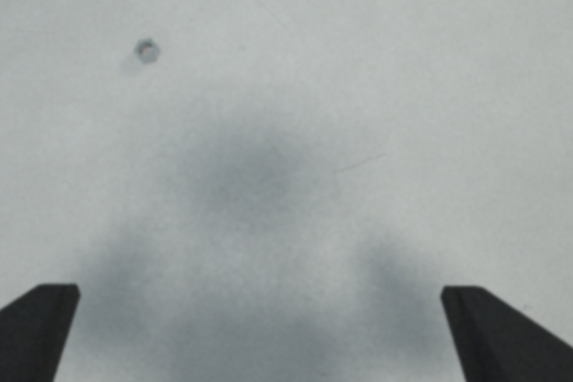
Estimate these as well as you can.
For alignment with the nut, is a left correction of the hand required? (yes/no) Yes.
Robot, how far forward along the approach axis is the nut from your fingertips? 0.140 metres.
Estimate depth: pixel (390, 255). 0.195 metres.
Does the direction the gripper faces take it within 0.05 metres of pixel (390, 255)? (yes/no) No.
